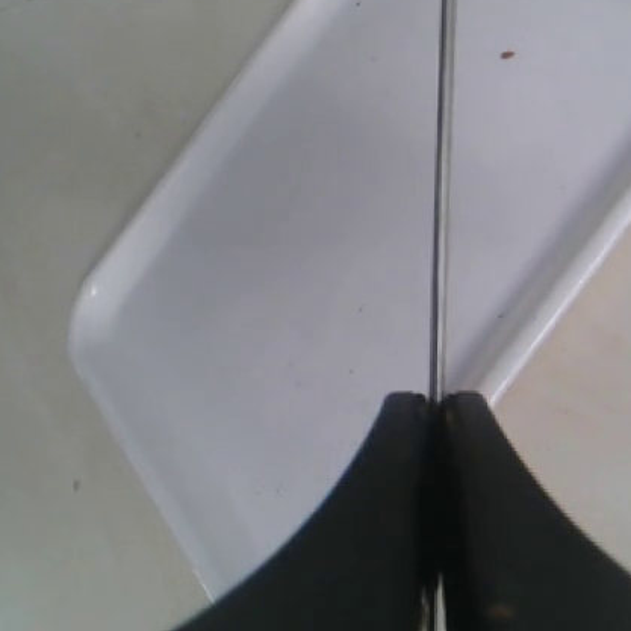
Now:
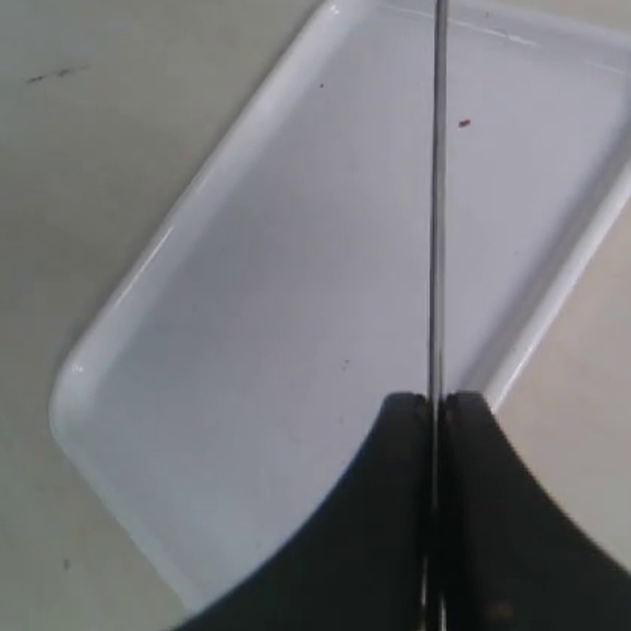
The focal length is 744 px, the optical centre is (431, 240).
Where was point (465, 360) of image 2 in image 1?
[482, 324]
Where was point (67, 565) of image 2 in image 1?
[77, 486]
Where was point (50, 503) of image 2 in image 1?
[65, 422]
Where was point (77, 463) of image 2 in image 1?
[92, 386]
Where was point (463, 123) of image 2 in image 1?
[506, 54]
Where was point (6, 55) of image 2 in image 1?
out of view
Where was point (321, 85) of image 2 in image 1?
[357, 3]
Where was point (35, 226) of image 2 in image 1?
[67, 138]
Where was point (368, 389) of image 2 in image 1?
[378, 343]
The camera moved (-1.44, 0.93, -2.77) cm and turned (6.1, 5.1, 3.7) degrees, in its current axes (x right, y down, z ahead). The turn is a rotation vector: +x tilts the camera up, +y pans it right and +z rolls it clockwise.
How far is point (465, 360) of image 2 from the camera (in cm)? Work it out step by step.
In image 1: (482, 324)
Lens distortion: small
With the camera's turn undone = (482, 324) rotated by (-6.1, -5.1, -3.7) degrees = (424, 404)
Parallax in y = 404 - 360 = 44 px
Pixels from centre = 404 - 240 = 164 px
Depth = (focal length * move down - pixels from centre * move ahead) / parallax = (744 * 0.93 - 164 * (-2.77)) / 44 = (691.92 - (-454.28)) / 44 = 1146.2 / 44 = 26.1 cm
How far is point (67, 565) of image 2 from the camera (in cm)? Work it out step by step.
In image 1: (77, 486)
Lens distortion: small
With the camera's turn undone = (77, 486) rotated by (-6.1, -5.1, -3.7) degrees = (-6, 619)
Parallax in x = -6 - 67 = -73 px
Pixels from centre = -6 - 431 = -437 px
Depth = (focal length * move right - pixels from centre * move ahead) / parallax = (744 * (-1.44) - (-437) * (-2.77)) / (-73) = (-1071.36 - 1210.49) / (-73) = -2281.85 / (-73) = 31.3 cm
